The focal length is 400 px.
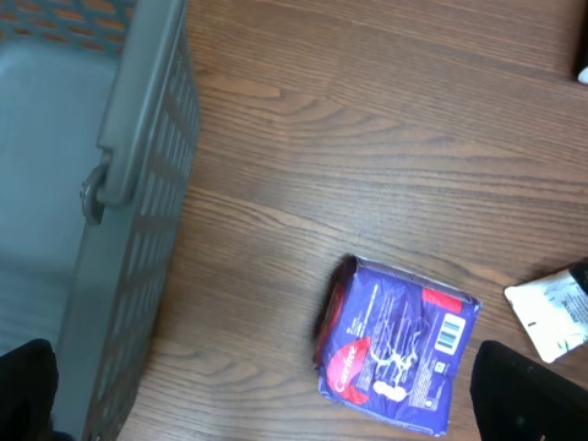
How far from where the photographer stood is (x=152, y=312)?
35.9 cm

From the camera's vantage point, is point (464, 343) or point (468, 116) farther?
point (468, 116)

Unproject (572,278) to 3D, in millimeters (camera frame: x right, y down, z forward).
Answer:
(270, 57, 409)

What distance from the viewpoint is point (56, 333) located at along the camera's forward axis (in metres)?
0.389

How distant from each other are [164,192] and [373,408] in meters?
0.255

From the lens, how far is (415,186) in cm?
42.2

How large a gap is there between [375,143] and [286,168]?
96 millimetres

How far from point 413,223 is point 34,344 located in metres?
0.382

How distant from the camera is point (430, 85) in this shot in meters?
0.427

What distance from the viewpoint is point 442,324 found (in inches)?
14.17

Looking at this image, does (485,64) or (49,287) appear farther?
(485,64)

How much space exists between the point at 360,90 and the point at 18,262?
40.0cm

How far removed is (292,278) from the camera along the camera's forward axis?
0.411 metres

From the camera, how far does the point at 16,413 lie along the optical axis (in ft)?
0.255

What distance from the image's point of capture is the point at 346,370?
35.3 cm

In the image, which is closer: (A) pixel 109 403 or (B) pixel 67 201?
(A) pixel 109 403

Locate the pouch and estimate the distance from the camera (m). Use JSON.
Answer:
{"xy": [556, 312], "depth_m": 0.415}

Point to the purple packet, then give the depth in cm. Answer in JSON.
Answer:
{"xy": [397, 346], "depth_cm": 35.5}

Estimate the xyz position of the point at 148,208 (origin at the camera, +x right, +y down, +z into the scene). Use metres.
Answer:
(-0.092, -0.007, 0.244)
